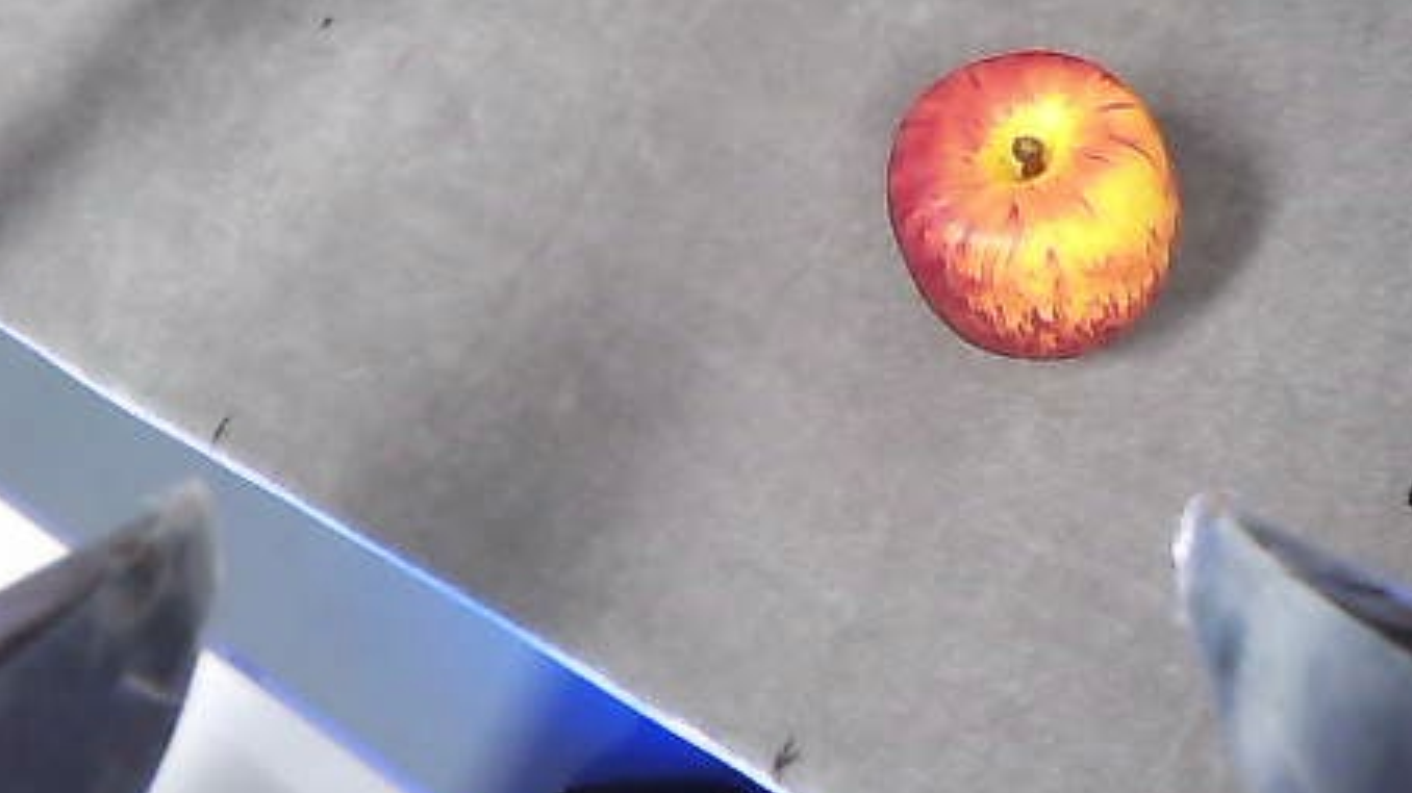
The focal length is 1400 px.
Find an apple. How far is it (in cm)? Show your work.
Pixel: (1029, 182)
Edge pixels: (987, 61), (1084, 351)
Size in pixels = sqrt((1084 - 987)^2 + (351 - 61)^2) = 306 px
True size ≈ 7.5 cm
Distance = focal length * true size / size in pixels = 1400 * 7.5 / 306 = 34.3 cm
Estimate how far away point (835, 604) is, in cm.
36.7
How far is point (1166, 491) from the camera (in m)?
0.35
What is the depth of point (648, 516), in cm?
39.6
